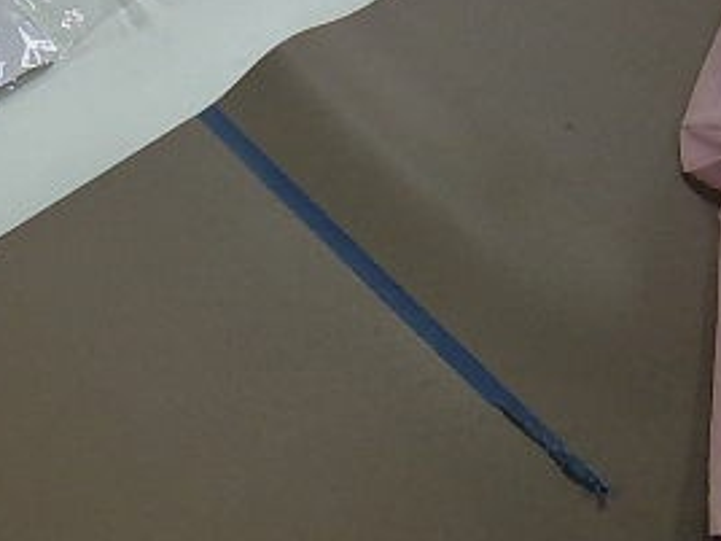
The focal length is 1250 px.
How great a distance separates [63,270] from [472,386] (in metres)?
0.18

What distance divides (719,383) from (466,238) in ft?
0.39

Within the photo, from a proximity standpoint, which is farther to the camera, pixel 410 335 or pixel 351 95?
pixel 351 95

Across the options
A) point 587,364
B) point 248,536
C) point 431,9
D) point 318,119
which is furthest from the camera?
point 431,9

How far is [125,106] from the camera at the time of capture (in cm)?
72.9

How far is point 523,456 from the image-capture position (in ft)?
1.65

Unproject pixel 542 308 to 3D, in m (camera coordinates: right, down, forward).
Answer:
(0.075, 0.016, 0.540)

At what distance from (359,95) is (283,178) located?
5.9 cm

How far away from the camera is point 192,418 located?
50.4cm

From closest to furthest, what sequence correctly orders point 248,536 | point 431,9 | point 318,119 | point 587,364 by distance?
point 248,536, point 587,364, point 318,119, point 431,9

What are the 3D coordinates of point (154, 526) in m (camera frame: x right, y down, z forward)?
(-0.079, 0.100, 0.477)

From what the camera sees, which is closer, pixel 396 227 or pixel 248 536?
pixel 248 536

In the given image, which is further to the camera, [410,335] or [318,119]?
[318,119]

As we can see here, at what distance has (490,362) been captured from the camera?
1.722ft

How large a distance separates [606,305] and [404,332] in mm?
85

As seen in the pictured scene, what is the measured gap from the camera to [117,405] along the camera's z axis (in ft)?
1.66

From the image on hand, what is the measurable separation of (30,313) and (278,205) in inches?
4.73

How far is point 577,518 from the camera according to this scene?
0.49 metres

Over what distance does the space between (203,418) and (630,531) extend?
0.560 feet

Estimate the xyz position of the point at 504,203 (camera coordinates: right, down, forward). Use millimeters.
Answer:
(62, -29, 569)

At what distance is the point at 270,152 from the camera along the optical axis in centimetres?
58.0

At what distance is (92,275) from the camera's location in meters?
0.54

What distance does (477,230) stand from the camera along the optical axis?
56.1 centimetres
